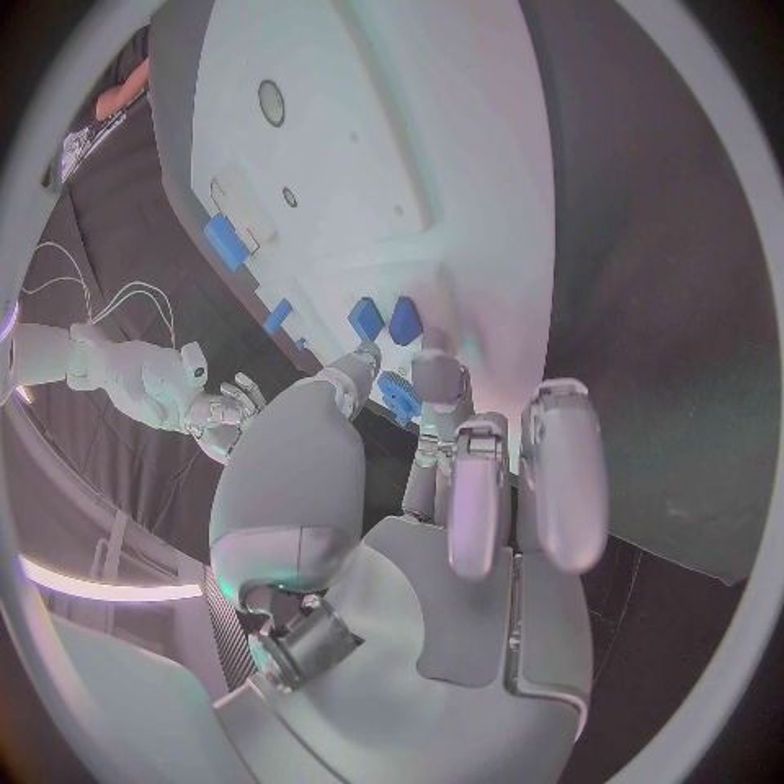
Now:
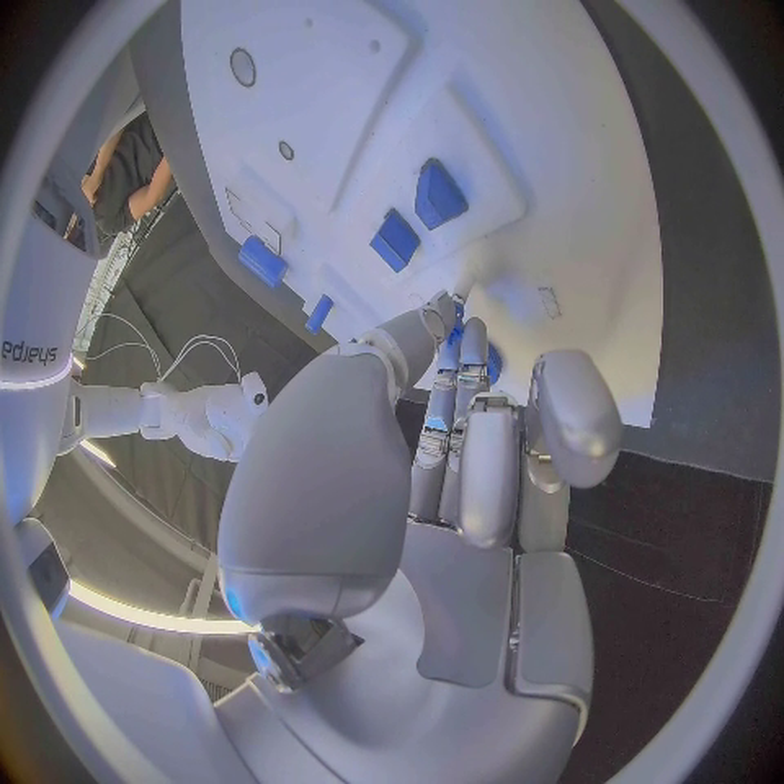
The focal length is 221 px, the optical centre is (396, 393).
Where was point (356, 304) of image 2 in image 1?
[313, 319]
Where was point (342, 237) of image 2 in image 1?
[317, 276]
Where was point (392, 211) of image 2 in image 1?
[370, 300]
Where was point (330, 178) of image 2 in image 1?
[325, 244]
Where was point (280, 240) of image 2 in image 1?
[256, 249]
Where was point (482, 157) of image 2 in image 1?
[444, 316]
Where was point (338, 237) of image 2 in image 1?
[314, 273]
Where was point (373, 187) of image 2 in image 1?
[359, 272]
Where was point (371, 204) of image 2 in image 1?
[353, 280]
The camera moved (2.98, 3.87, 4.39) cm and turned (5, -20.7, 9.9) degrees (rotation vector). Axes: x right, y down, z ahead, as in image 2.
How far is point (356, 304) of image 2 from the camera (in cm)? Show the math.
Same point in image 1: (313, 319)
Lens distortion: too large to triangulate
Depth ≈ 22.7 cm
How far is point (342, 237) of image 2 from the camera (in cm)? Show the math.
Same point in image 1: (317, 276)
Lens distortion: too large to triangulate
Depth ≈ 15.3 cm
